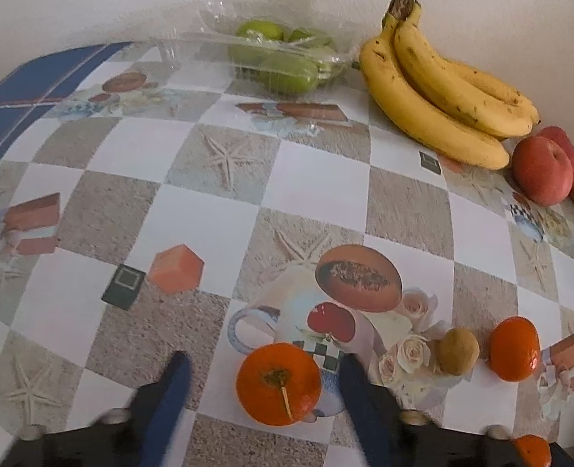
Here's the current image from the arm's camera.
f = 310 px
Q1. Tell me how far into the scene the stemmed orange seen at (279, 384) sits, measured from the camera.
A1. 10.7 cm

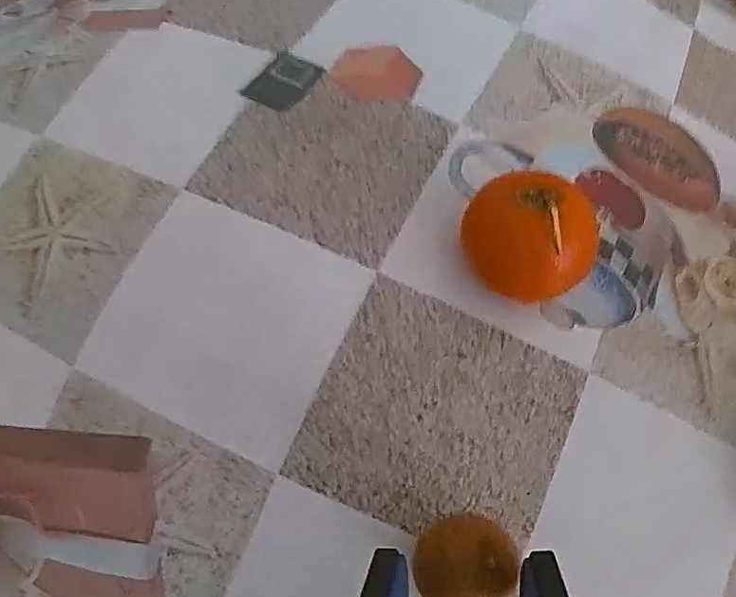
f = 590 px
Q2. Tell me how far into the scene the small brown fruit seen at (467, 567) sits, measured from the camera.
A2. 12.1 cm

